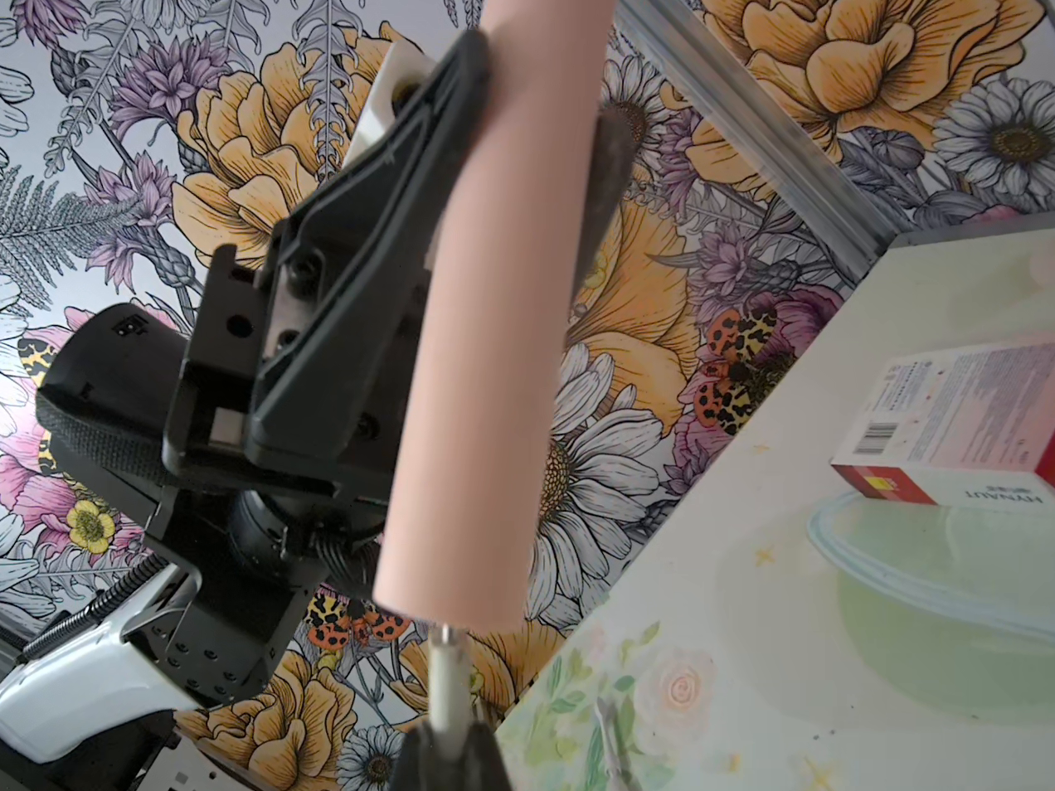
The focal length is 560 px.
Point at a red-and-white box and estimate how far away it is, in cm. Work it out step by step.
Location: (984, 426)
Edges: (984, 507), (989, 343)
Size in pixels = sqrt((989 - 984)^2 + (507 - 343)^2) = 164 px
Real size ≈ 10.6 cm
Depth = focal length * real size / size in pixels = 560 * 10.6 / 164 = 36.2 cm
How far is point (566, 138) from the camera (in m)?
0.095
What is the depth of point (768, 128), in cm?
60.6
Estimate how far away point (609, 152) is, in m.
0.105
